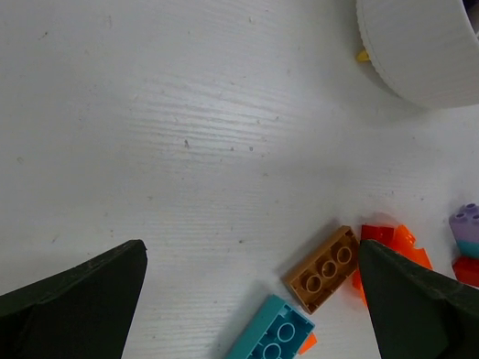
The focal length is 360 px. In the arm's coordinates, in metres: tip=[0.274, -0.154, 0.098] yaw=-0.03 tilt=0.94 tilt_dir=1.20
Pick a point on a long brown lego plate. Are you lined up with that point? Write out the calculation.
Long brown lego plate: pixel (325, 269)
Where the gripper would land if it went straight down: (198, 231)
Error right in the picture: about 0.094 m
Error up in the picture: about -0.032 m
Picture right, in the arm's axes = (cos(yaw), sin(yaw)) = (cos(-0.03), sin(-0.03)) = (1.000, -0.030)
Picture up, in the arm's axes = (-sin(yaw), cos(yaw)) = (0.030, 1.000)
Move = error right * picture right + error up * picture up = 0.094 * (1.000, -0.030) + (-0.032) * (0.030, 1.000) = (0.093, -0.035) m
New position = tip + move = (0.274, -0.154) + (0.093, -0.035) = (0.367, -0.189) m
Distance to move = sqrt(0.093^2 + (-0.035)^2) = 0.099 m
Lined up (within 0.02 m)? 0.099 >= 0.02, so no
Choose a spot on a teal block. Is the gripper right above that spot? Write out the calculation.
Teal block: pixel (259, 356)
Where the gripper would land if it went straight down: (198, 231)
Error right in the picture: about 0.035 m
Error up in the picture: about -0.082 m
Picture right, in the arm's axes = (cos(yaw), sin(yaw)) = (cos(-0.03), sin(-0.03)) = (1.000, -0.030)
Picture up, in the arm's axes = (-sin(yaw), cos(yaw)) = (0.030, 1.000)
Move = error right * picture right + error up * picture up = 0.035 * (1.000, -0.030) + (-0.082) * (0.030, 1.000) = (0.033, -0.083) m
New position = tip + move = (0.274, -0.154) + (0.033, -0.083) = (0.307, -0.237) m
Distance to move = sqrt(0.033^2 + (-0.083)^2) = 0.089 m
Lined up (within 0.02 m)? 0.089 >= 0.02, so no
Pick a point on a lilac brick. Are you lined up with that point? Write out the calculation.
Lilac brick: pixel (475, 223)
Where the gripper would land if it went straight down: (198, 231)
Error right in the picture: about 0.235 m
Error up in the picture: about -0.002 m
Picture right, in the arm's axes = (cos(yaw), sin(yaw)) = (cos(-0.03), sin(-0.03)) = (1.000, -0.030)
Picture up, in the arm's axes = (-sin(yaw), cos(yaw)) = (0.030, 1.000)
Move = error right * picture right + error up * picture up = 0.235 * (1.000, -0.030) + (-0.002) * (0.030, 1.000) = (0.235, -0.009) m
New position = tip + move = (0.274, -0.154) + (0.235, -0.009) = (0.509, -0.163) m
Distance to move = sqrt(0.235^2 + (-0.009)^2) = 0.235 m
Lined up (within 0.02 m)? 0.235 >= 0.02, so no
